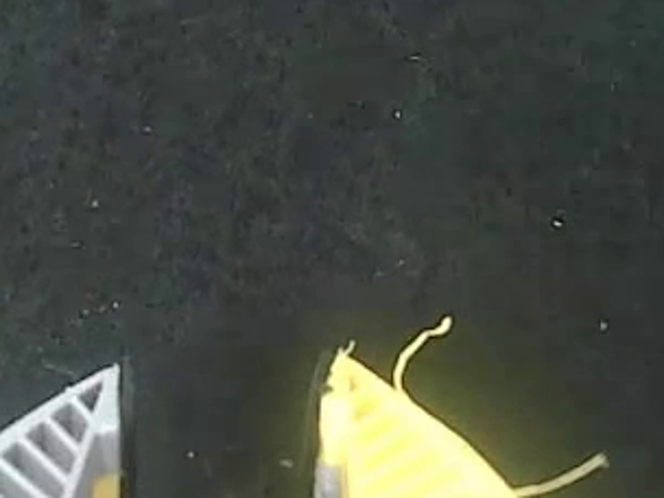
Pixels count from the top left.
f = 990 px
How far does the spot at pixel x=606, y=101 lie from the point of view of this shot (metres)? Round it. around 0.17 metres
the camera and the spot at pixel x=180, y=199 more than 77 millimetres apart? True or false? true
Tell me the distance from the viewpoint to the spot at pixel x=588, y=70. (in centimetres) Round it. around 18 centimetres
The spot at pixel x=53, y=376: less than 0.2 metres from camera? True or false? true
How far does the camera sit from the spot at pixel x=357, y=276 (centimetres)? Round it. around 16 centimetres
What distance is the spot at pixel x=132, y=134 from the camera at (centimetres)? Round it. around 16 centimetres
